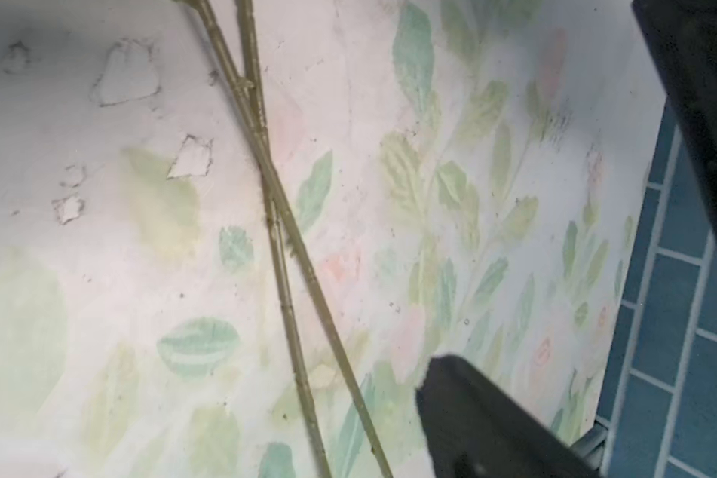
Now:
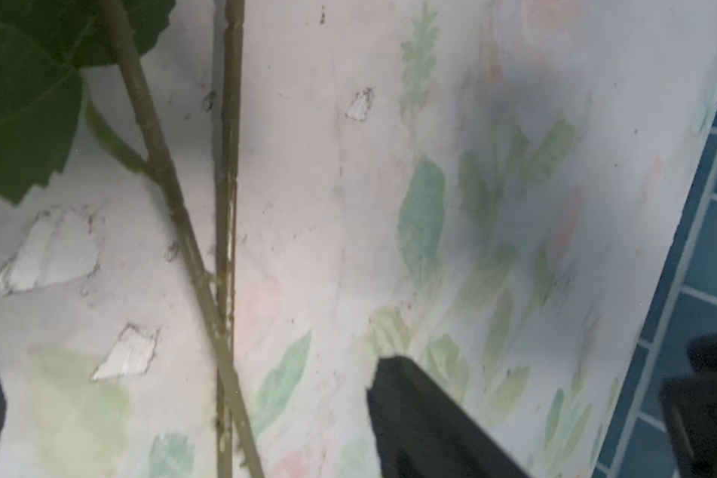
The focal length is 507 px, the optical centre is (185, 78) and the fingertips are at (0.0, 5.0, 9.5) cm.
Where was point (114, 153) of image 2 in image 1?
out of view
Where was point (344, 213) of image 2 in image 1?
[345, 49]
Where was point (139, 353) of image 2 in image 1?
[199, 158]
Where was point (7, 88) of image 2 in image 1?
out of view
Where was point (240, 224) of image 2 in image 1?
[262, 55]
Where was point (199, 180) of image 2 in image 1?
[225, 18]
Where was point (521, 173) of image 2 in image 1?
[500, 15]
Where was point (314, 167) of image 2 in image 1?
[313, 9]
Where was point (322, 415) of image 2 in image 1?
[352, 223]
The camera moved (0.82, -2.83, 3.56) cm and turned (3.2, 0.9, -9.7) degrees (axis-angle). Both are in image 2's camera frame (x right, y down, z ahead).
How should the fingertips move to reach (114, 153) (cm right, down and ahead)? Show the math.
In image 1: out of view, so can't triangulate
Depth ≈ 10.4 cm
Right of the camera = (x - centre x) * depth / focal length = (114 - 185) * 10.4 / 507 = -1.5 cm
Down from the camera = (y - centre y) * depth / focal length = (153 - 78) * 10.4 / 507 = 1.5 cm
Offset = (right, down, depth) - fingertips = (-1.5, 1.5, 10.4) - (0.0, 5.0, 9.5) = (-1.5, -3.5, 0.9) cm
Between the fingers? no
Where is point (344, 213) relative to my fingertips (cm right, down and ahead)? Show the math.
In image 1: (345, 49)
Lens distortion: small, but non-square pixels can throw off triangulation
Depth ≈ 15.7 cm
Right of the camera ≈ 4.9 cm
Down from the camera ≈ 3.9 cm
Offset = (right, down, depth) - fingertips = (4.9, 3.9, 15.7) - (0.0, 5.0, 9.5) = (4.9, -1.1, 6.2) cm
Between the fingers? no
